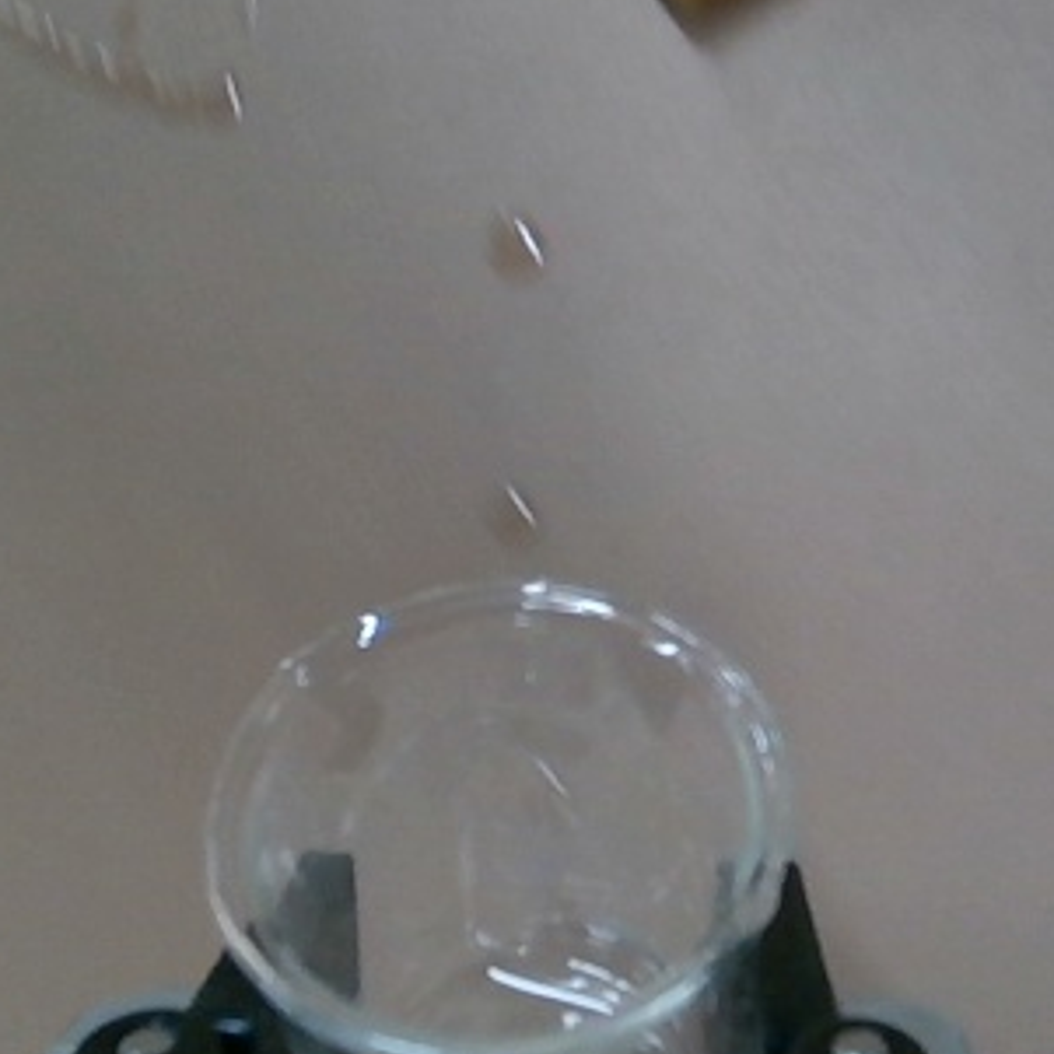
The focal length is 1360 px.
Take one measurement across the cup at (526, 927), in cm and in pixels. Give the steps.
Actual size ≈ 5.5 cm
Endpoints: (222, 927), (761, 927)
Apparent size = 761 - 222 = 539 px
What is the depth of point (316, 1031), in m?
0.128
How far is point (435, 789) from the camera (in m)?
0.184
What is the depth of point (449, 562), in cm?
25.5
